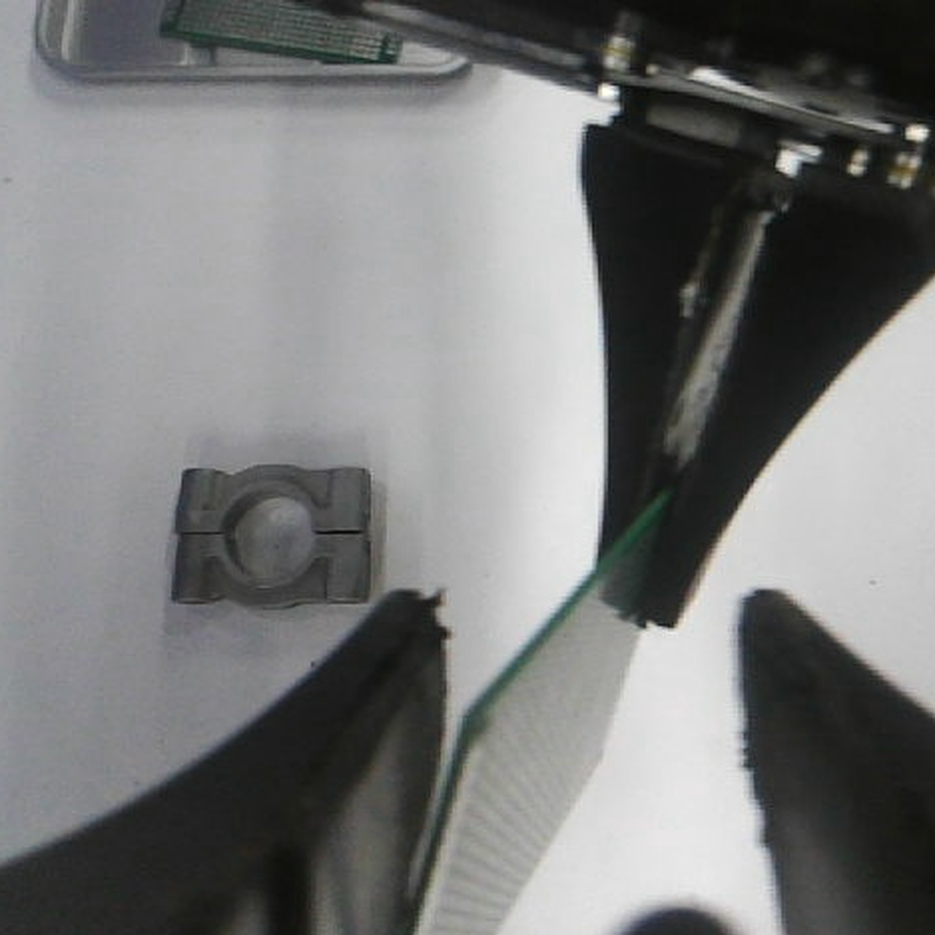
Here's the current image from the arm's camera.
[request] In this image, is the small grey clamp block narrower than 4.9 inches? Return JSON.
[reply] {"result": true}
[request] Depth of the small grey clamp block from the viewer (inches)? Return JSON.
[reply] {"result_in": 11.1}
